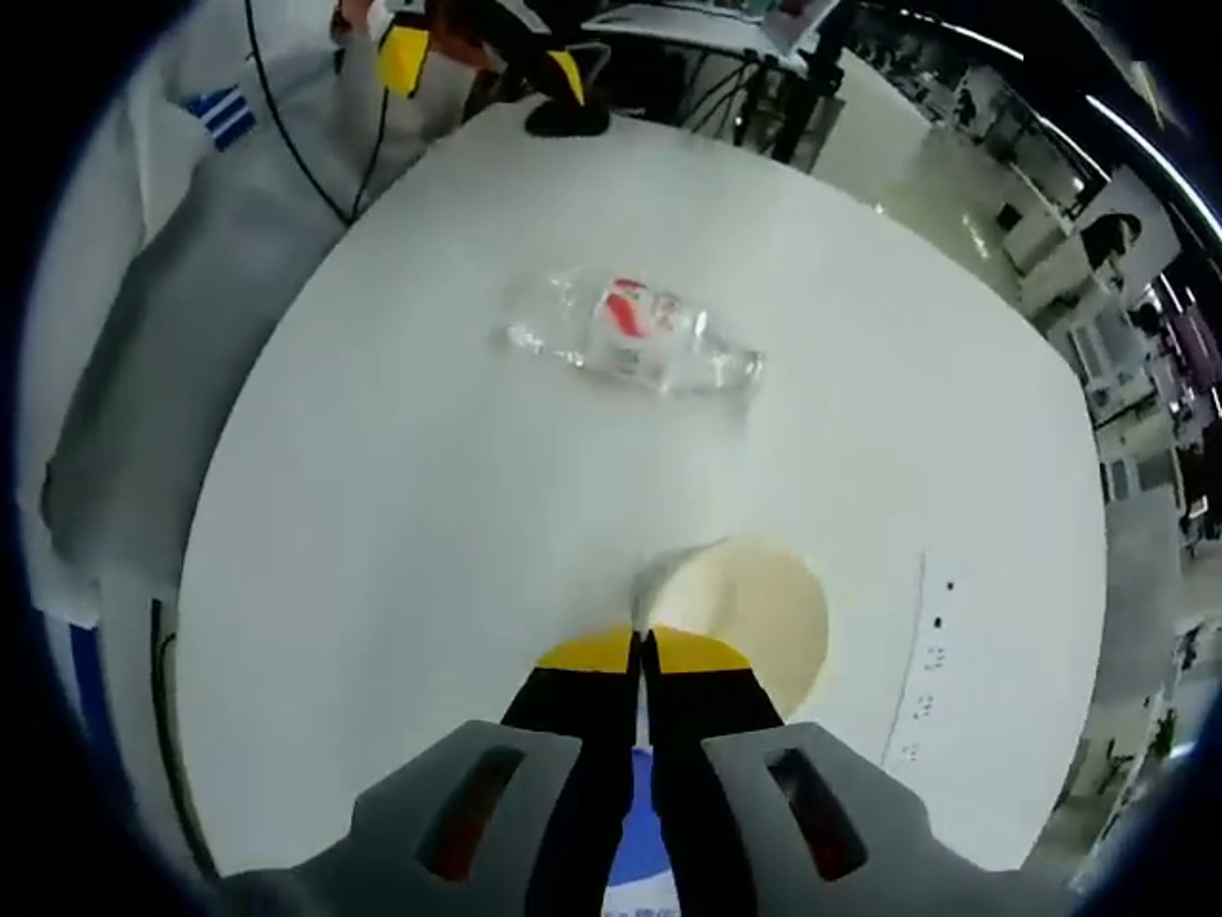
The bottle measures 5.8 centimeters across.
